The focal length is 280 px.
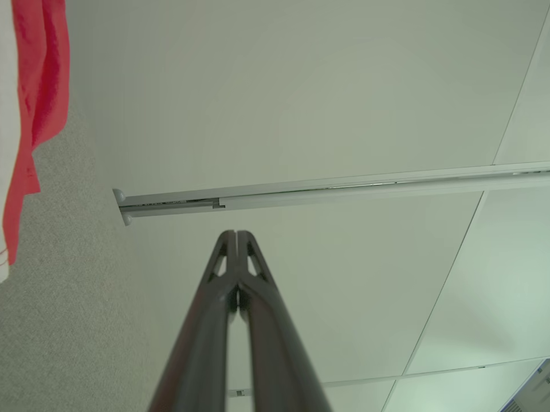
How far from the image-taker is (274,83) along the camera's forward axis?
0.553 meters

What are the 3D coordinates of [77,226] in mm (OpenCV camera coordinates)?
(-184, 19, 244)

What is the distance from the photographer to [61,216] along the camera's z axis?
222 millimetres

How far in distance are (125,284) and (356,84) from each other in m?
0.538

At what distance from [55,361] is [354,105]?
60.8cm

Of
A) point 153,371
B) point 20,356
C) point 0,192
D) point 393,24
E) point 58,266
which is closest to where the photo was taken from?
point 0,192

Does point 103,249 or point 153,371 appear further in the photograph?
point 153,371

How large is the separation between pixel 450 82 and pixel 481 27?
10.6 centimetres

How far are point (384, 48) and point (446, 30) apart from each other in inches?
4.66

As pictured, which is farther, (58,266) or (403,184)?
(403,184)

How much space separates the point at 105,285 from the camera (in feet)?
0.952

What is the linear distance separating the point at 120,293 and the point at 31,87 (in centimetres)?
26.2

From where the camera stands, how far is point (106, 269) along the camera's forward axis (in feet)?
0.974

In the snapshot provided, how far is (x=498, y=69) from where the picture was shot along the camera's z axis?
0.599m

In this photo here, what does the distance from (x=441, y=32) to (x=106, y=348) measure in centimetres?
73.0

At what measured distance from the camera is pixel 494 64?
59.3 centimetres

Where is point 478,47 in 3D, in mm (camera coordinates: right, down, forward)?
(391, -306, 573)

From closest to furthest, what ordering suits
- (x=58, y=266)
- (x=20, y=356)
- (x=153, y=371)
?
(x=20, y=356) < (x=58, y=266) < (x=153, y=371)

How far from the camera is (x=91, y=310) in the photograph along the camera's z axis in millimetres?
256

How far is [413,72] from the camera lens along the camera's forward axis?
57.9 cm

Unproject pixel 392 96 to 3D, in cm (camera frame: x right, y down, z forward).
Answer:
(23.5, -22.1, 59.7)

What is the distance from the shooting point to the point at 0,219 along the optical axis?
0.124 meters

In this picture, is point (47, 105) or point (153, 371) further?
point (153, 371)
